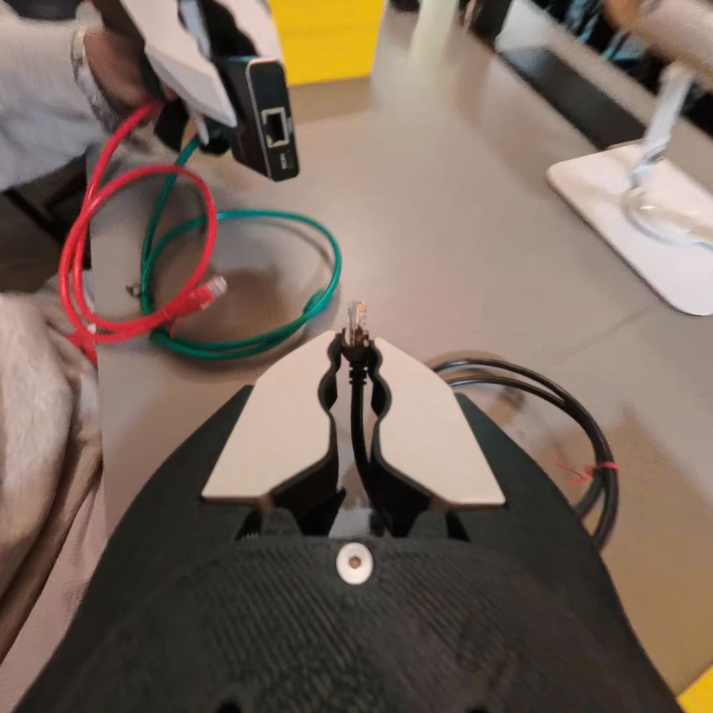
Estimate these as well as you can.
By my estimate, point [220, 137] is 25.3 cm from the camera.
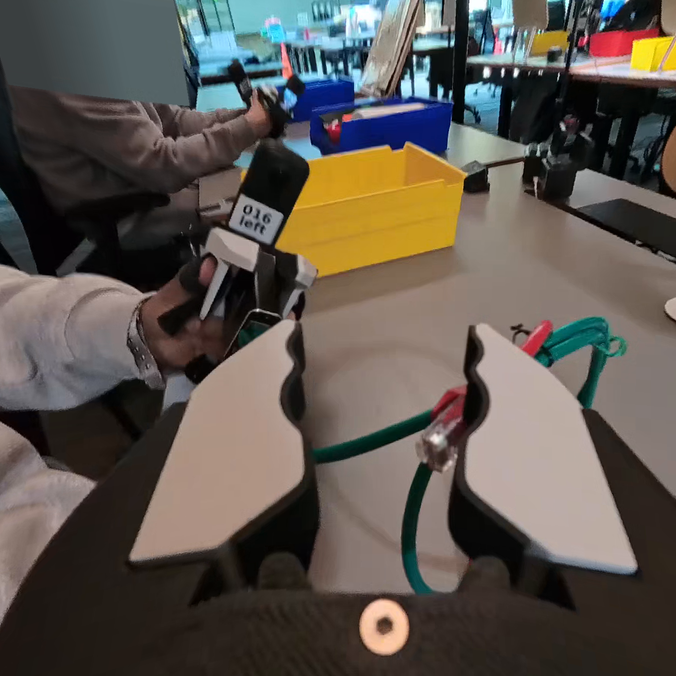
By my estimate, the table seen at [504, 283] is 48.7 cm from the camera.
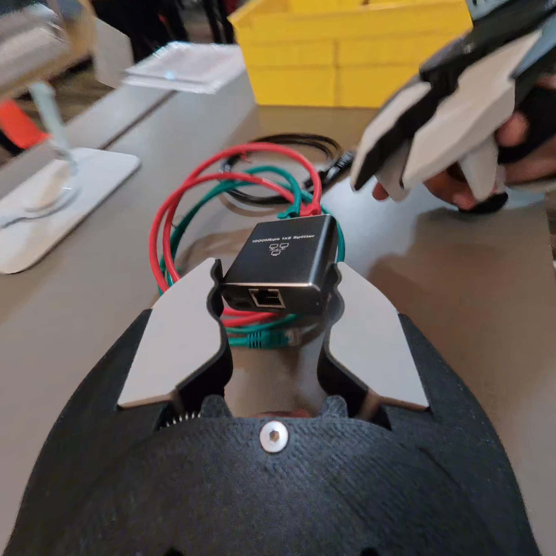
By my estimate, the yellow bin seen at [301, 60] is 31.5 cm from the camera.
